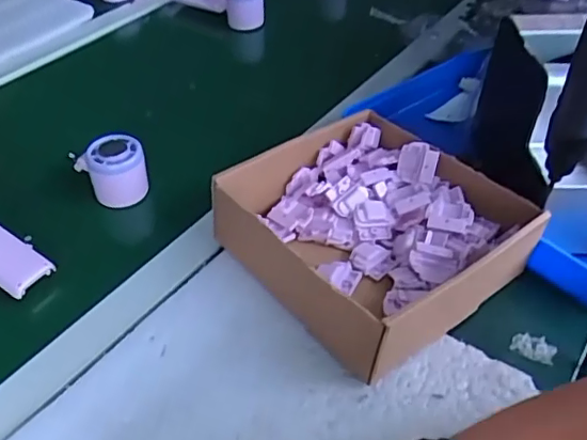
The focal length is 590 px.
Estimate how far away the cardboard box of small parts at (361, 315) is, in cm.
52.1
